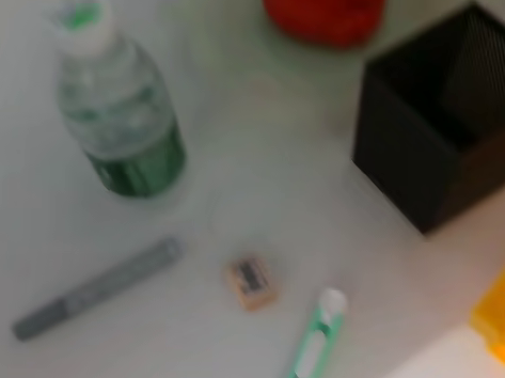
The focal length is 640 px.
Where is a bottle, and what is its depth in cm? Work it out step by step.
Position in the image: (112, 95)
Endpoints: (64, 119), (158, 71)
Size in the image = sqrt((158 - 64)^2 + (119 - 71)^2) = 106 px
Real size ≈ 5.6 cm
Distance = focal length * real size / size in the image = 640 * 5.6 / 106 = 33.8 cm
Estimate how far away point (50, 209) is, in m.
0.43
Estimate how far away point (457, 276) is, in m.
0.37
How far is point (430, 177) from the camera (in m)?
0.33
